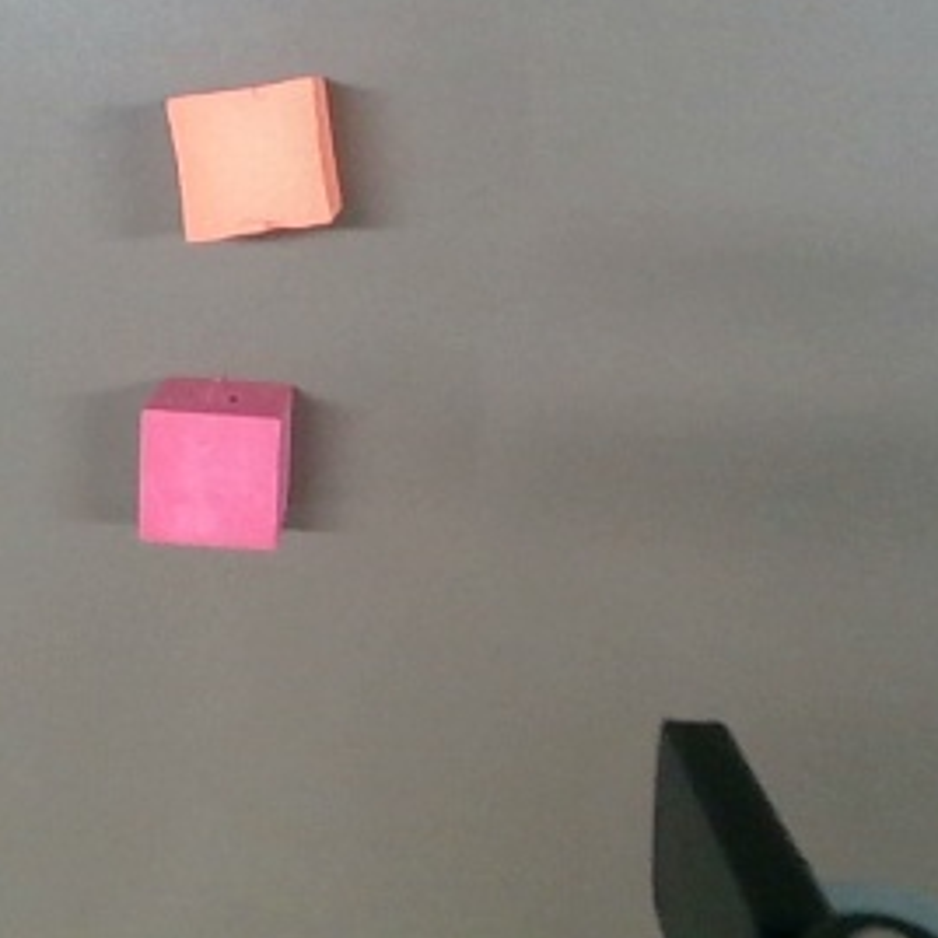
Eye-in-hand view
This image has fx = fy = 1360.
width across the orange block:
2.5in.
